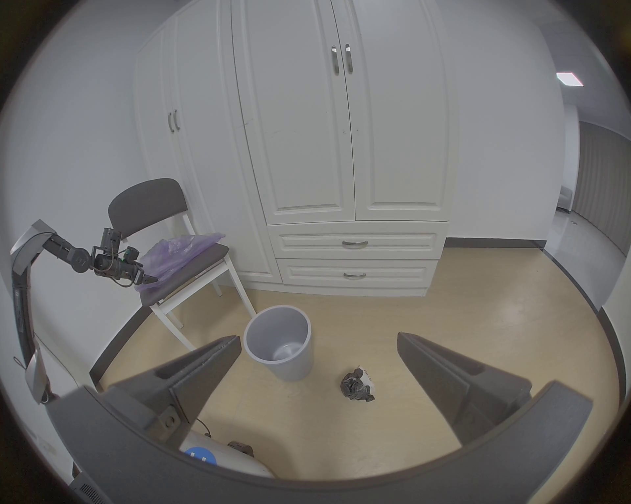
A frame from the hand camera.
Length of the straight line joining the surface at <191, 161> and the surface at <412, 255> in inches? ~45 inches
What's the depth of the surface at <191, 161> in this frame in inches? ~26 inches
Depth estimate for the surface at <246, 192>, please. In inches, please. ~28 inches
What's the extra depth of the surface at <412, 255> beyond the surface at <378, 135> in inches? ~8 inches
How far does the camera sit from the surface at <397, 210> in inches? ~24 inches
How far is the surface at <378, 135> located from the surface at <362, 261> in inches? ~21 inches
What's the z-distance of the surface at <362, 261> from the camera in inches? ~30 inches
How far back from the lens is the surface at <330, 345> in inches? ~27 inches
